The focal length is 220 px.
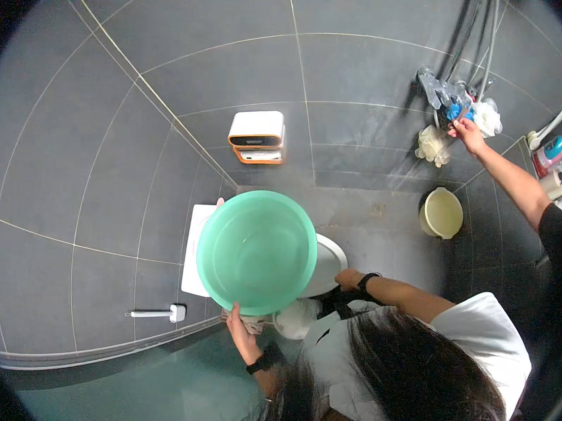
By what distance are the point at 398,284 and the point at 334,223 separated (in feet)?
3.654

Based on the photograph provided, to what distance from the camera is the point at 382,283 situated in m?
0.444

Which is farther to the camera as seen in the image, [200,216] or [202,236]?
[200,216]

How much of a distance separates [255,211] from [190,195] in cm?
59.7

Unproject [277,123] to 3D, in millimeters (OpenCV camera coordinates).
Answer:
(-16, -350, 822)

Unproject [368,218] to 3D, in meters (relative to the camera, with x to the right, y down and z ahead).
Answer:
(0.632, 0.059, 1.473)

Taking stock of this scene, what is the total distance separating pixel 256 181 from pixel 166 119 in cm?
81.2

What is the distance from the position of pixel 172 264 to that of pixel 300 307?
714mm

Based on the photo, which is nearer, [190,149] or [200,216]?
[200,216]

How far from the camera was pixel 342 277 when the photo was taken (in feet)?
2.011

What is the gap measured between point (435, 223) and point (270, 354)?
132.7 centimetres

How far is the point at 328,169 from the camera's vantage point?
4.181 feet

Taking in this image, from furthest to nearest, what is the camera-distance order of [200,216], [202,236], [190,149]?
[190,149], [200,216], [202,236]

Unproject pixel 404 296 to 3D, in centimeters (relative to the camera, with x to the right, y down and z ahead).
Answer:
(23.9, 16.8, 34.5)

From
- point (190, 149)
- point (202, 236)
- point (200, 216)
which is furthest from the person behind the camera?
point (190, 149)

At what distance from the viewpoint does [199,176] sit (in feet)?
3.760

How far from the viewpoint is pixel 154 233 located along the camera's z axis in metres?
0.799

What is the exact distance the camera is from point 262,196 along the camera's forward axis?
0.594 m

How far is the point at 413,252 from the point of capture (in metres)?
1.310

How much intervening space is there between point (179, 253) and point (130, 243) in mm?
320

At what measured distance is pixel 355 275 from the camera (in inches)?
22.54

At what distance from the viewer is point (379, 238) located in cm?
141.9
